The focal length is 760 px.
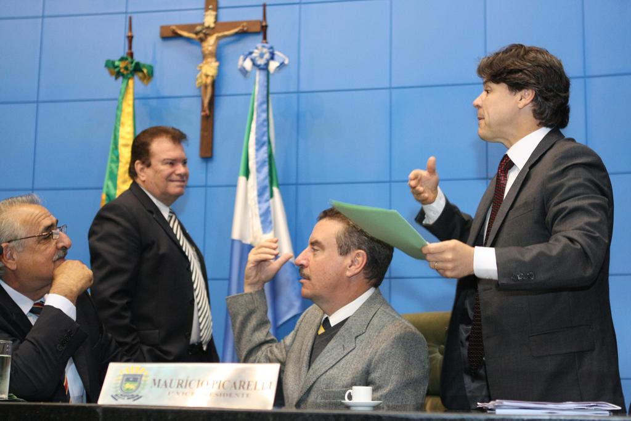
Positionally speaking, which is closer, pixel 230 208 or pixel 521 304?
pixel 521 304

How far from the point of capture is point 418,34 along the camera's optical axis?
438cm

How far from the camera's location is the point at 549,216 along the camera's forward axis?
210 cm

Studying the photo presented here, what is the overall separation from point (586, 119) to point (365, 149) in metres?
1.21

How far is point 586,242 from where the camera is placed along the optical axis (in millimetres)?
1934

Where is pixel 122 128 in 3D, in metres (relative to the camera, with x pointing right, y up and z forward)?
(-1.10, 0.47, 4.37)

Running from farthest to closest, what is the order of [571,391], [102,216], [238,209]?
[238,209], [102,216], [571,391]

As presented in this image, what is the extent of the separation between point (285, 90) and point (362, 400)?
314 cm

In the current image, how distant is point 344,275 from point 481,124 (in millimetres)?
658

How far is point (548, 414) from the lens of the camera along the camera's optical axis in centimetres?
115

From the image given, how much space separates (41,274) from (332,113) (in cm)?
238

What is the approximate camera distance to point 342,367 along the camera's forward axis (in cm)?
217

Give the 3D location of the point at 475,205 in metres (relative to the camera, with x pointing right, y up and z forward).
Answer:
(0.88, 0.03, 4.20)

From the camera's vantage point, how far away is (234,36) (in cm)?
457

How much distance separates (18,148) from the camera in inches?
187

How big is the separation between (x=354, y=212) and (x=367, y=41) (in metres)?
2.71

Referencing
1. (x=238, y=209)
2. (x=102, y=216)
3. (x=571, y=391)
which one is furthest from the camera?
(x=238, y=209)

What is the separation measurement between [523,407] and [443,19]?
3.40m

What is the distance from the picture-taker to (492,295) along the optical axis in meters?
2.18

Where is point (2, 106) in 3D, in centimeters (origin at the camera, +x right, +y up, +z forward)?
(-198, 65, 484)

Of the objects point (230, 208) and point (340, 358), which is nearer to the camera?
point (340, 358)

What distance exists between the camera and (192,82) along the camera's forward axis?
460 centimetres

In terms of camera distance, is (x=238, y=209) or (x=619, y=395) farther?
(x=238, y=209)
